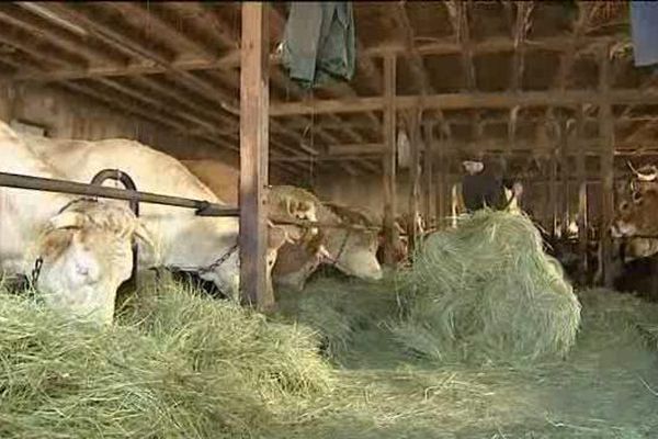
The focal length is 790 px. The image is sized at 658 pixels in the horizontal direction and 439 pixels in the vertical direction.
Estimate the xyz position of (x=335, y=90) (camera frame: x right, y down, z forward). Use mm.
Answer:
(59, -1266, 7754)

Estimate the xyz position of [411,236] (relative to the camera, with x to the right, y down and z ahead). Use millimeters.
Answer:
(853, 175, 8133)

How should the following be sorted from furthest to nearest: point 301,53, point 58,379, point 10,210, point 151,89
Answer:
1. point 151,89
2. point 10,210
3. point 58,379
4. point 301,53

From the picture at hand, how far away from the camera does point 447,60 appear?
7.77m

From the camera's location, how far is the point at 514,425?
2627 mm

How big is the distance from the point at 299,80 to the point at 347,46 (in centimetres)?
28

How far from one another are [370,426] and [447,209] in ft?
32.5

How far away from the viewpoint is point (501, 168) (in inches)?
400

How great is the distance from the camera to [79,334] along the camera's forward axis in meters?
2.50

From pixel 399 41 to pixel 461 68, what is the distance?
163 cm

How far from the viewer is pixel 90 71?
7.44m

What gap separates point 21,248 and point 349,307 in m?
2.03

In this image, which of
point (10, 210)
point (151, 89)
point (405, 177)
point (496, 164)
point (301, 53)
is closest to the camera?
point (301, 53)

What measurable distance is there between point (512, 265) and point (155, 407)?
8.40 feet

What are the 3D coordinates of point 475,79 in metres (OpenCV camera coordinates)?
(1.55, -1.48, 8.34)

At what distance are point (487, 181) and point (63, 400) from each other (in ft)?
20.0

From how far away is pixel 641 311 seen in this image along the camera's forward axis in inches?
230

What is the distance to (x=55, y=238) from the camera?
10.3 ft

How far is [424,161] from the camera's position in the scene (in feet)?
35.9

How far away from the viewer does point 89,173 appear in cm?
506

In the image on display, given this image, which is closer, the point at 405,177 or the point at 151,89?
the point at 151,89

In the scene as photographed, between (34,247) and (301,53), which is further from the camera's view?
(34,247)

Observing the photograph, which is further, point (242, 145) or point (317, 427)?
point (242, 145)
